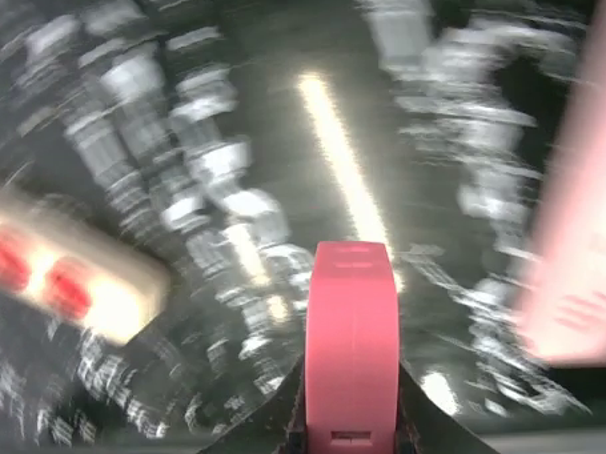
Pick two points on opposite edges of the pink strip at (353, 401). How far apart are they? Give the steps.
True size: about 1.7 cm
Opposite edges: (306, 401), (397, 401)
Size in pixels = 397 - 306 = 91 px
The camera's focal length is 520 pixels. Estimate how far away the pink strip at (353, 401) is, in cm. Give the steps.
Distance = focal length * true size / size in pixels = 520 * 1.7 / 91 = 9.7 cm
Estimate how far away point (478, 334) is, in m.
0.301
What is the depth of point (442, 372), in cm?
32.5
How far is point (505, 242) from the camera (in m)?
0.265
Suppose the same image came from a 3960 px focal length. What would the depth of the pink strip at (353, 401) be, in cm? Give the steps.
Distance = focal length * true size / size in pixels = 3960 * 1.7 / 91 = 74.0 cm
